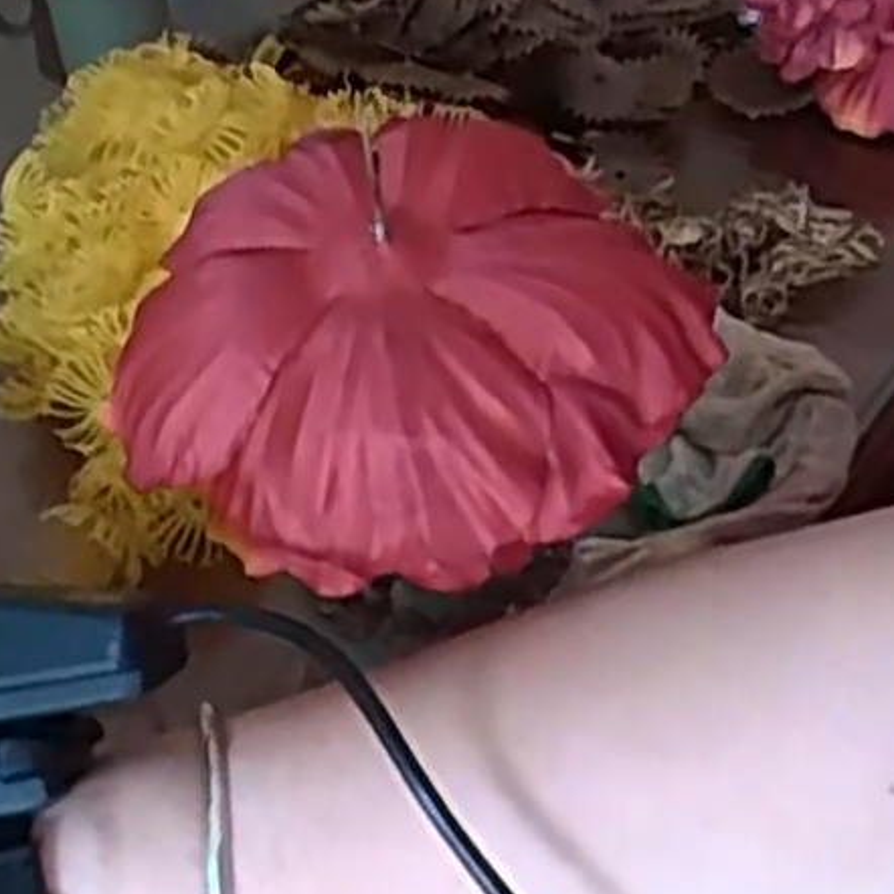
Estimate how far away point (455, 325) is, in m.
0.300
